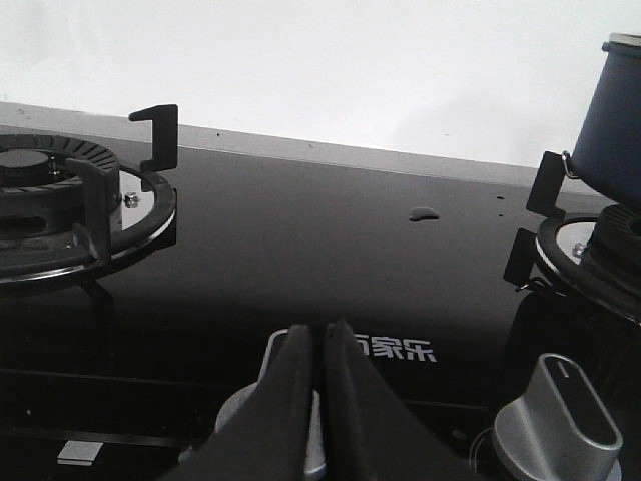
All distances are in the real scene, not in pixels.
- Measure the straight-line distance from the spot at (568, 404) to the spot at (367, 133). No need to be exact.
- 43 centimetres
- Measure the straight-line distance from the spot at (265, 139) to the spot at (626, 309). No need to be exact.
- 37 centimetres
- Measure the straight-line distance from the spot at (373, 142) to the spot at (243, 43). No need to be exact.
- 18 centimetres
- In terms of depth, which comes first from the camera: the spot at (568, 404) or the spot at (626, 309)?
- the spot at (568, 404)
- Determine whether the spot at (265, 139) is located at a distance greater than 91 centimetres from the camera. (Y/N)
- N
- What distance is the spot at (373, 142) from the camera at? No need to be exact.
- 56 centimetres
